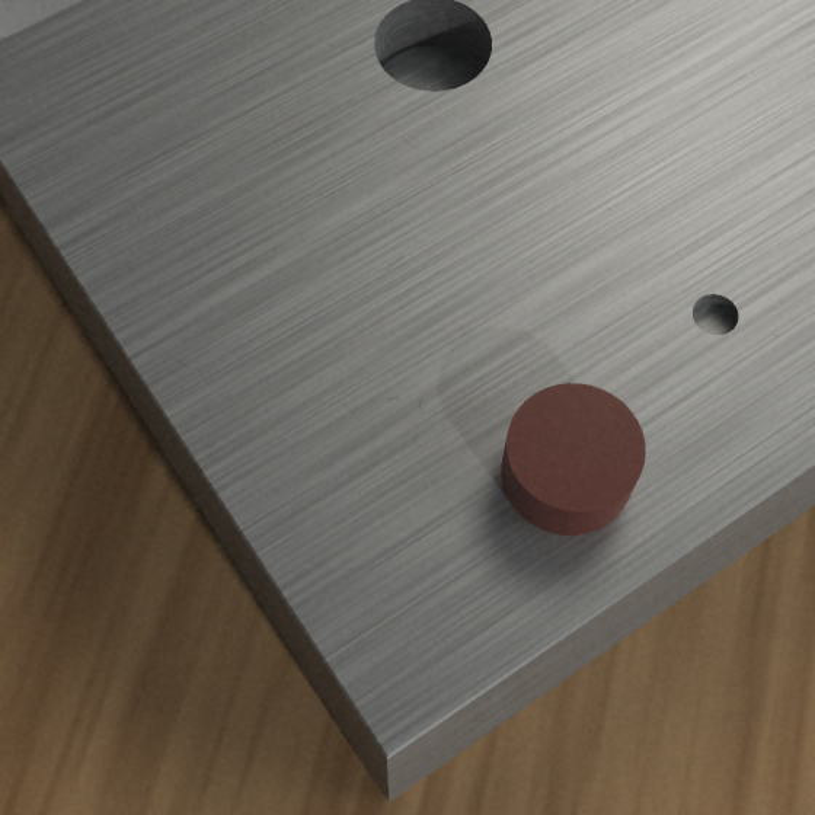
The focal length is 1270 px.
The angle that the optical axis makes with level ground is 66 deg.
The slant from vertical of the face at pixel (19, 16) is 86 deg.
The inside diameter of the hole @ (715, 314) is 1 centimeter.
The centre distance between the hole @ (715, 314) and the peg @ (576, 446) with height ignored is 5 centimeters.
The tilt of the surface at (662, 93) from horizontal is 0 deg.
